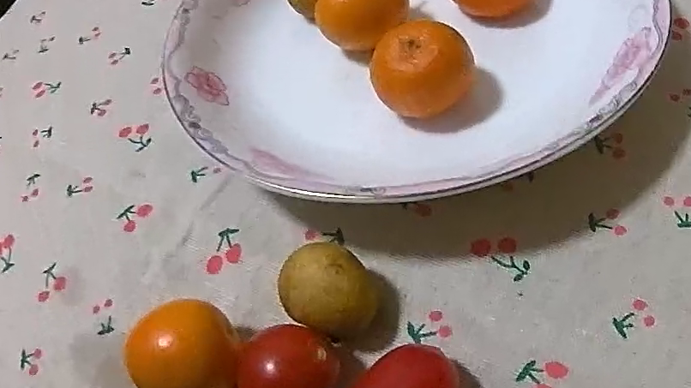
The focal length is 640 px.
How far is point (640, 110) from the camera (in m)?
0.214
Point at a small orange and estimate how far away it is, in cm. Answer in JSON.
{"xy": [424, 63], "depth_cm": 19.8}
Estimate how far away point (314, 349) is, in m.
0.173
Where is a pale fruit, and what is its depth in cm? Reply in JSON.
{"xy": [329, 291], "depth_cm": 17.8}
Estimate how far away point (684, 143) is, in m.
0.203
